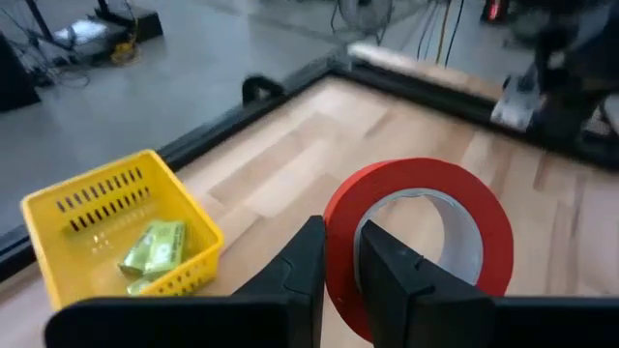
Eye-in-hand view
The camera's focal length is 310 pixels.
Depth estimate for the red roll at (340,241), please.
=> 97 mm, roughly.
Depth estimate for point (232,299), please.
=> 36 mm, roughly.
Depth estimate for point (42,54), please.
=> 2329 mm, roughly.
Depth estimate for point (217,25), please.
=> 3224 mm, roughly.
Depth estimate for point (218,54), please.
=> 2708 mm, roughly.
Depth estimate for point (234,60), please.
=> 2640 mm, roughly.
